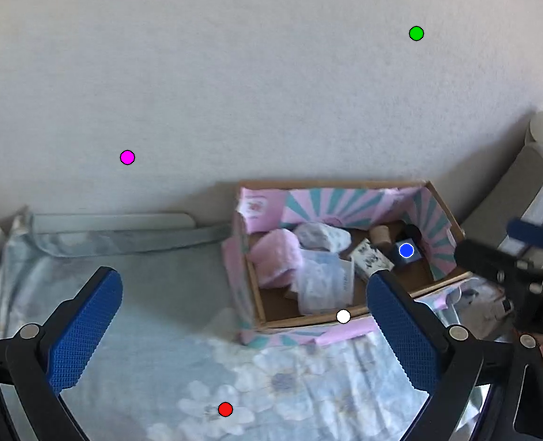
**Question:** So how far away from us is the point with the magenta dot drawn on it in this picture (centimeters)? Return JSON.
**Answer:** {"value_cm": 26.8}

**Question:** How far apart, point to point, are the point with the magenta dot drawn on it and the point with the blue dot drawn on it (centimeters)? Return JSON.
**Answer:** {"value_cm": 41.3}

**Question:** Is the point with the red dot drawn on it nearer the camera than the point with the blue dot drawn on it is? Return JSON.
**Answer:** {"value": true}

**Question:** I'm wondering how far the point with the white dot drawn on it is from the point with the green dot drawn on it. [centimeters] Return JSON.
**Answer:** {"value_cm": 34.1}

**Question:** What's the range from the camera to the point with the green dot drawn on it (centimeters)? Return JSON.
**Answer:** {"value_cm": 26.9}

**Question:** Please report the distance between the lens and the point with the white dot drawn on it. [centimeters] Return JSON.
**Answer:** {"value_cm": 28.1}

